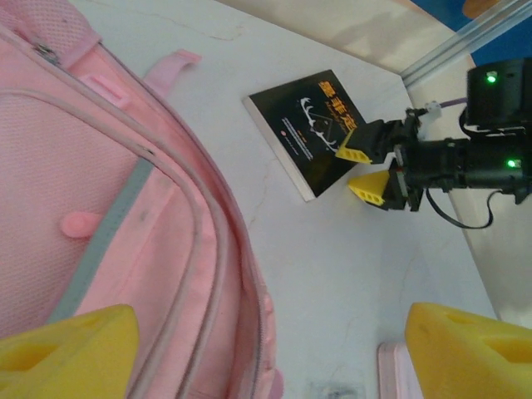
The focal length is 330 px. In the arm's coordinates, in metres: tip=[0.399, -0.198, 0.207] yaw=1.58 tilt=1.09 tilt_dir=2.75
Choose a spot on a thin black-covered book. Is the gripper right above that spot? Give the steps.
Thin black-covered book: pixel (309, 132)
Where the gripper would land: (113, 348)
Offset right in the picture ≈ 0.187 m
Offset up in the picture ≈ 0.265 m
Picture right, in the arm's axes = (cos(yaw), sin(yaw)) = (cos(1.58), sin(1.58)) = (-0.009, 1.000)
Picture up, in the arm's axes = (-sin(yaw), cos(yaw)) = (-1.000, -0.009)
Move = offset right × picture right + offset up × picture up = 0.187 × (-0.009, 1.000) + 0.265 × (-1.000, -0.009) = (-0.267, 0.185) m
New position = tip + move = (0.399, -0.198) + (-0.267, 0.185) = (0.132, -0.013) m
Distance to move = √((-0.267)² + 0.185²) = 0.325 m
Lined up (within 0.02 m)? 0.325 ≥ 0.02, so no
